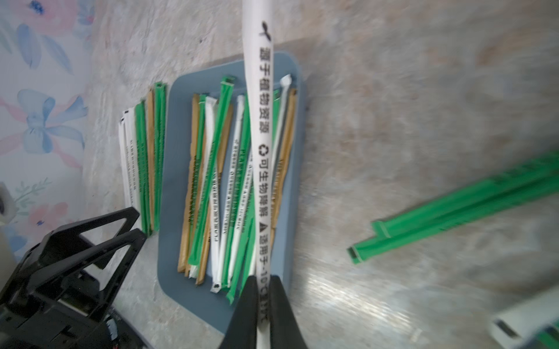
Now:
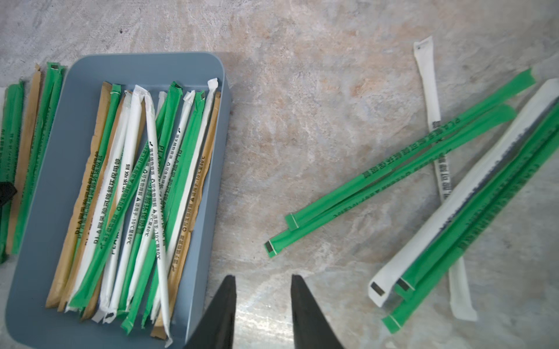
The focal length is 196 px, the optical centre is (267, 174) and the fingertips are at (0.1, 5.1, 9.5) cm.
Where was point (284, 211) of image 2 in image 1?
[370, 217]
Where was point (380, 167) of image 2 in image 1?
[528, 171]
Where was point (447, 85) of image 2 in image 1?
out of view
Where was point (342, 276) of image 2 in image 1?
[449, 299]
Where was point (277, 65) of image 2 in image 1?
[362, 41]
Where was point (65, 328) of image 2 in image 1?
[189, 289]
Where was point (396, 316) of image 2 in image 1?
out of view
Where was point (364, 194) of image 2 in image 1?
[491, 205]
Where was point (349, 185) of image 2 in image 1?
[467, 192]
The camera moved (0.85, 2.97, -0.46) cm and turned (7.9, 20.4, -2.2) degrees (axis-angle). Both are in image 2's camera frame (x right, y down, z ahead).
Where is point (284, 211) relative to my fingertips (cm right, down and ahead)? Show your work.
Match in image 1: (370, 217)
Lens distortion: small
Corrected for the turn = (370, 217) rotated by (-7.9, -20.4, 2.2) degrees = (292, 243)
Parallax in y = 243 - 211 = 32 px
Pixels from centre = 243 - 174 = 69 px
Depth = (focal length * move down - pixels from centre * move ahead) / parallax = (196 * 2.97 - 69 * (-0.46)) / 32 = (582.12 - (-31.74)) / 32 = 613.86 / 32 = 19.2 cm
Right of the camera ≈ 1.6 cm
Down from the camera ≈ 3.4 cm
Offset = (right, down, depth) - fingertips = (1.6, 3.4, 19.2) - (0.1, 5.1, 9.5) = (1.5, -1.7, 9.7) cm
If I closed now, would that point be between the fingertips? no
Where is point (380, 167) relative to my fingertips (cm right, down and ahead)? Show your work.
Match in image 1: (528, 171)
Lens distortion: small
Corrected for the turn = (528, 171) rotated by (-7.9, -20.4, 2.2) degrees = (394, 201)
Parallax in y = 201 - 167 = 34 px
Pixels from centre = 201 - 174 = 27 px
Depth = (focal length * move down - pixels from centre * move ahead) / parallax = (196 * 2.97 - 27 * (-0.46)) / 34 = (582.12 - (-12.42)) / 34 = 594.54 / 34 = 17.5 cm
Right of the camera = (x - centre x) * depth / focal length = (380 - 267) * 17.5 / 196 = 10.1 cm
Down from the camera = (y - centre y) * depth / focal length = (167 - 174) * 17.5 / 196 = -0.6 cm
Offset = (right, down, depth) - fingertips = (10.1, -0.6, 17.5) - (0.1, 5.1, 9.5) = (10.0, -5.7, 8.0) cm
If I closed now, would that point be between the fingertips? no
